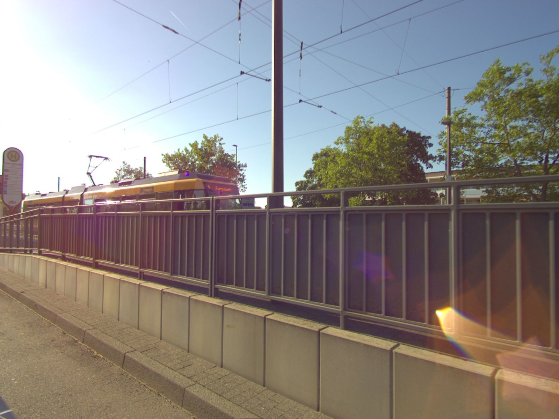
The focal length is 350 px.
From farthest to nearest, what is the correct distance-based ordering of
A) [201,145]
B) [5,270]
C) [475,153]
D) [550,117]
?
1. [201,145]
2. [475,153]
3. [550,117]
4. [5,270]

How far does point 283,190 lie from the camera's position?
2856 millimetres

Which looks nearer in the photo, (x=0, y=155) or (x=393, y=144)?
(x=0, y=155)

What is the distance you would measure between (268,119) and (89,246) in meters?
3.81

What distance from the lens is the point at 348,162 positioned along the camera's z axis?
28.7 m

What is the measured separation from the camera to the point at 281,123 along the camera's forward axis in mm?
3157

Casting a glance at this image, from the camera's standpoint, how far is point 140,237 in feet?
13.8

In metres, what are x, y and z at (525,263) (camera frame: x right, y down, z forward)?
(1.22, 0.26, 1.84)

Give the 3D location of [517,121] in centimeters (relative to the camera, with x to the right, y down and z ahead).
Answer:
(1675, -606, 2595)

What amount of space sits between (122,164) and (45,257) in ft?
183

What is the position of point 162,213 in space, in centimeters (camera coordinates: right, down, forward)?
(-134, 4, 390)

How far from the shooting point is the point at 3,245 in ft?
29.4

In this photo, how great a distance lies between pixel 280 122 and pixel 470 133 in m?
25.8

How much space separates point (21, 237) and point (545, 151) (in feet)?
95.2

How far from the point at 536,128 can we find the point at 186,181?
2526cm

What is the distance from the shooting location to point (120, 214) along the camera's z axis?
15.0 ft

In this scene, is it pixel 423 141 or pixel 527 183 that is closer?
pixel 527 183

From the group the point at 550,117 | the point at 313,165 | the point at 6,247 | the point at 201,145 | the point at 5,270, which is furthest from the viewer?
the point at 201,145

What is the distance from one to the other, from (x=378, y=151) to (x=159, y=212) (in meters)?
26.5

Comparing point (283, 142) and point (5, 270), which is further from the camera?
point (5, 270)

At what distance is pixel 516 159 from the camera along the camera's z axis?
81.0ft

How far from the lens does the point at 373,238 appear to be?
2.32 metres

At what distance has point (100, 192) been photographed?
1960 centimetres
